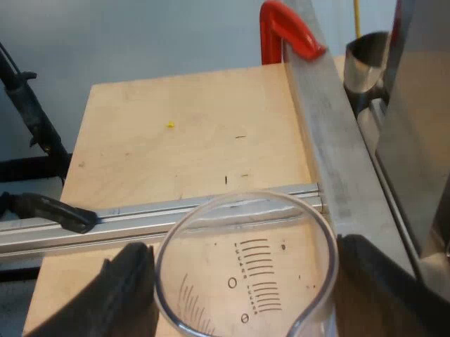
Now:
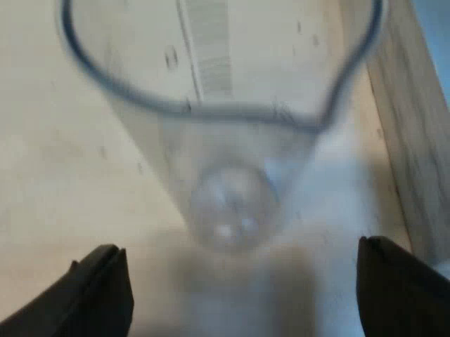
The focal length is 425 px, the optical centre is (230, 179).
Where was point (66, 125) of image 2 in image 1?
out of view
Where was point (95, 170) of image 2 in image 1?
out of view
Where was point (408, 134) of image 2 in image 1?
out of view
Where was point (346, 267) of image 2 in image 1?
out of view
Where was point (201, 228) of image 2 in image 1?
out of view
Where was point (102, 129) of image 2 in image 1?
out of view
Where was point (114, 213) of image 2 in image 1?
out of view
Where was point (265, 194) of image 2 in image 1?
out of view
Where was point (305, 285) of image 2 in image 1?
out of view
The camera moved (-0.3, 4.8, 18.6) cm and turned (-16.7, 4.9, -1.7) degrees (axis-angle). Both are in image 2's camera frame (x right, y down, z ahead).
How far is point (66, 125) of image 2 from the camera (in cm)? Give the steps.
Same point in image 1: out of view, so can't triangulate
Depth ≈ 19.5 cm
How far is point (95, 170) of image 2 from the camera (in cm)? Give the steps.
Same point in image 1: out of view, so can't triangulate
Depth ≈ 18.5 cm
